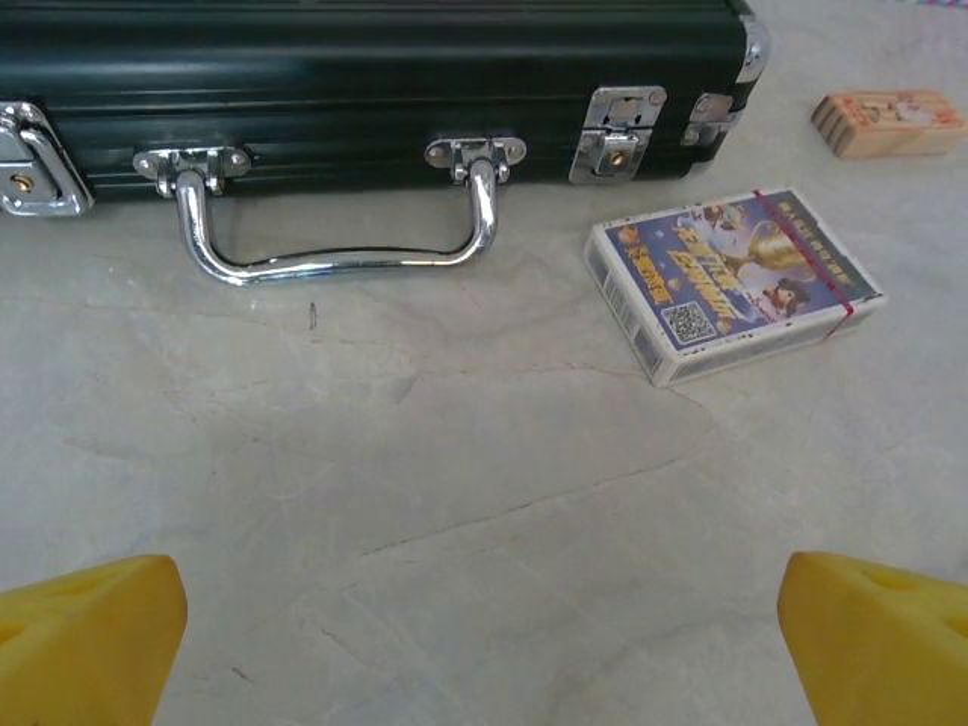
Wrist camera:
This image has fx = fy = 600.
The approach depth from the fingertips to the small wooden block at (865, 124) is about 0.215 m.
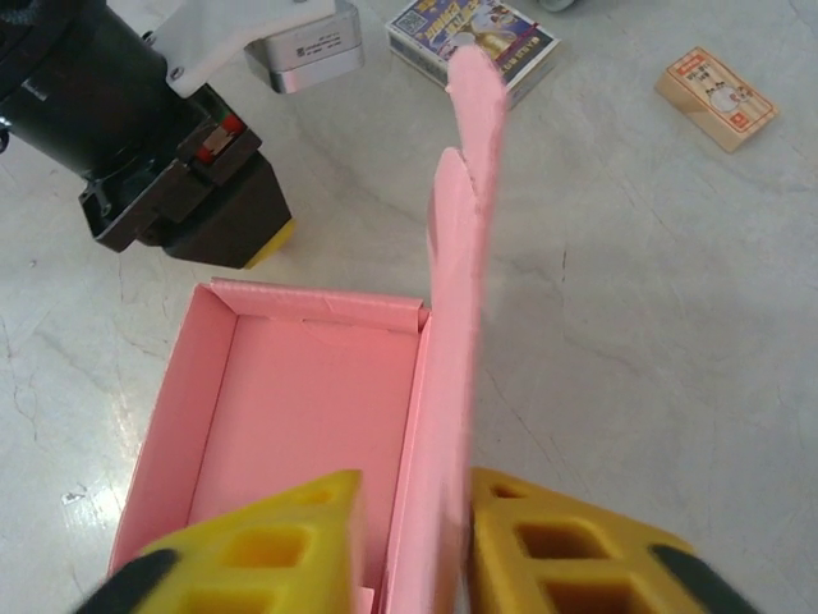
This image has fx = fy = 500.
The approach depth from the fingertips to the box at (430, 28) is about 0.274 m.
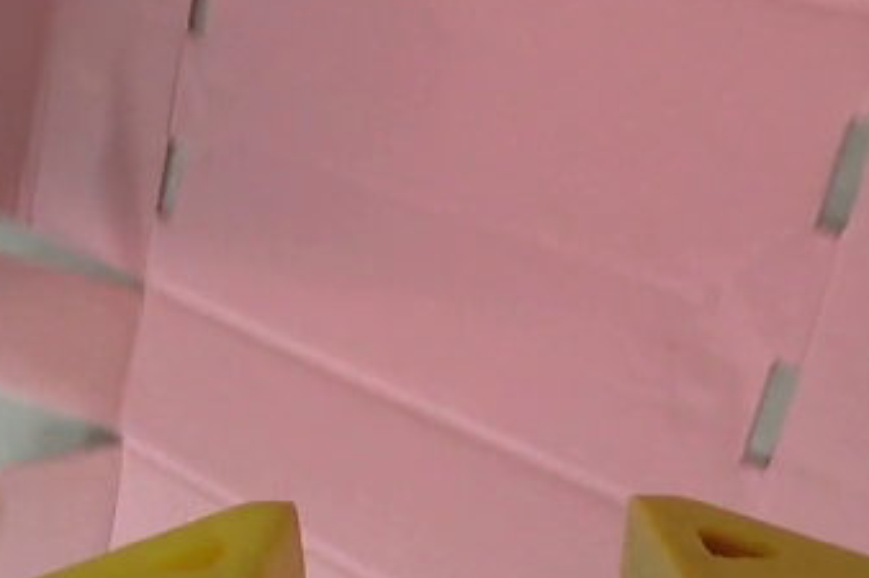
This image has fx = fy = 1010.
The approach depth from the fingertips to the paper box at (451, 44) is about 0.130 m.
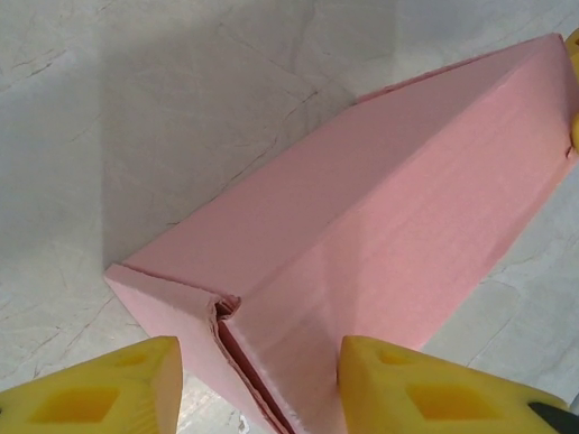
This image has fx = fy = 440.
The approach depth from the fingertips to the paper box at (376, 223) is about 0.023 m.
